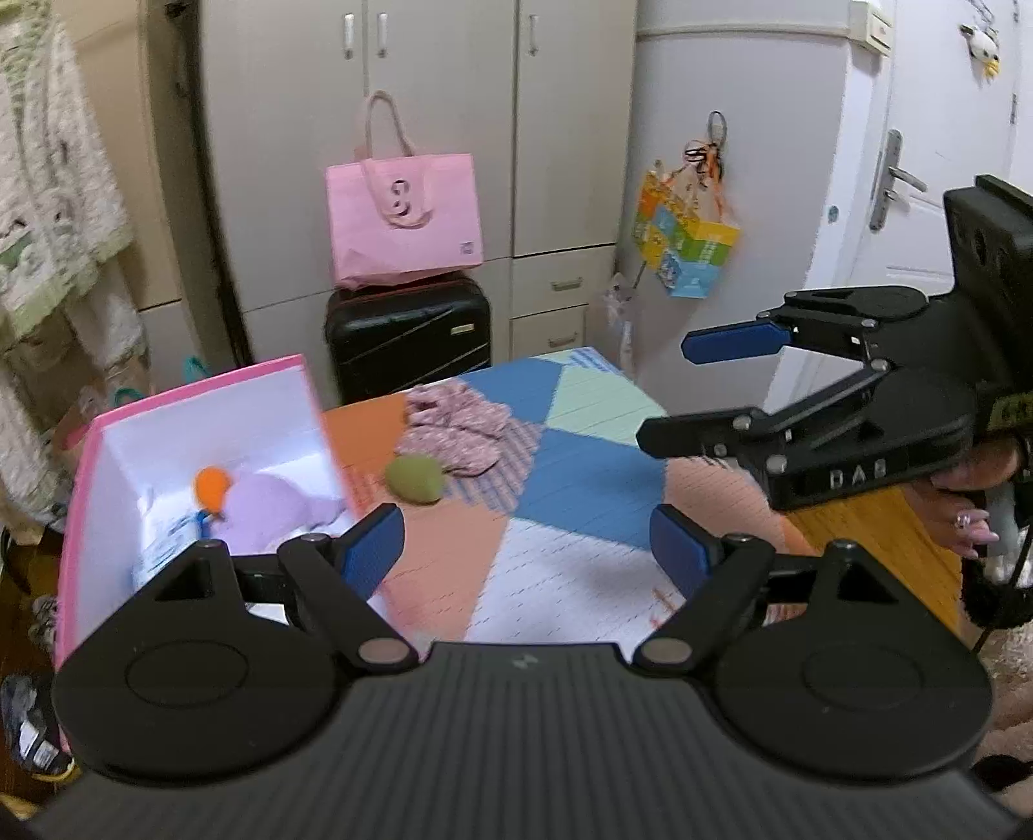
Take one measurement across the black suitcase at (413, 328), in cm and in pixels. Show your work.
Physical size ~ 34.9 cm
Opposite edges: (330, 350), (489, 310)
Size in pixels = sqrt((489 - 330)**2 + (350 - 310)**2) = 164 px
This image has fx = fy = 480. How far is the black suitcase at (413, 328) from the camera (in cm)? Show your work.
Distance from the camera = focal length * physical size / size in pixels = 480 * 34.9 / 164 = 102.1 cm
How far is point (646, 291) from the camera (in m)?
1.304
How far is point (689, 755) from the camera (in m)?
0.039
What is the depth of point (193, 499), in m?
0.364
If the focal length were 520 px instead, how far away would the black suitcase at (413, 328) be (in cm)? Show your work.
Distance from the camera = focal length * physical size / size in pixels = 520 * 34.9 / 164 = 110.7 cm
